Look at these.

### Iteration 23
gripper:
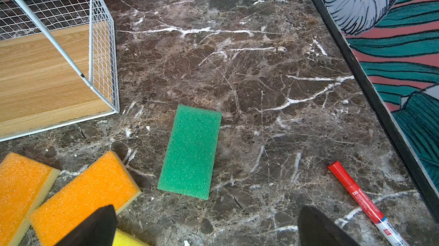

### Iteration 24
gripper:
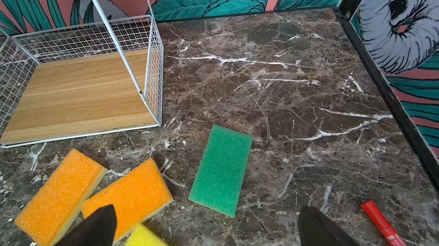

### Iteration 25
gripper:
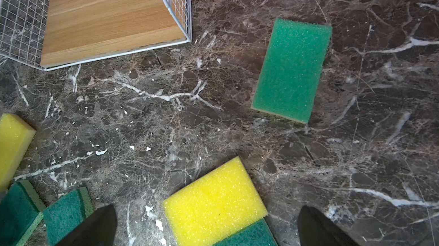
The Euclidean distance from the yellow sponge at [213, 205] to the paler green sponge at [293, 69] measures 7 inches.
